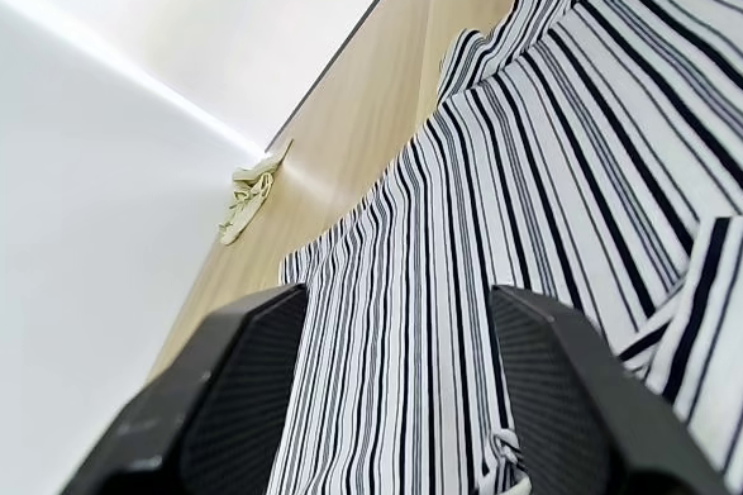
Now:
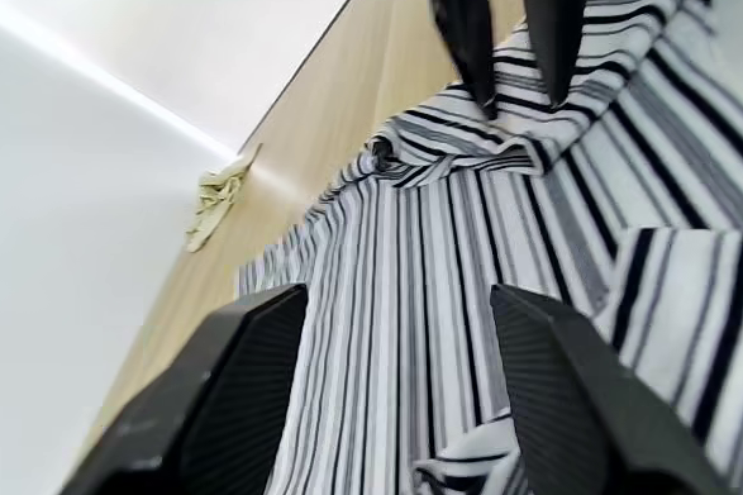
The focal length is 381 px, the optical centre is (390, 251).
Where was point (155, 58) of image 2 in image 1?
[189, 56]
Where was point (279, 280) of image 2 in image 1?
[324, 270]
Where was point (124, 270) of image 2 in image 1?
[161, 262]
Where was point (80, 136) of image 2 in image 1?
[118, 132]
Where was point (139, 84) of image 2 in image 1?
[174, 81]
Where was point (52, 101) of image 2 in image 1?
[92, 98]
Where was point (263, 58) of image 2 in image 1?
[294, 55]
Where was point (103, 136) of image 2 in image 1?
[140, 132]
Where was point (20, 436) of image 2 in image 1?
[64, 419]
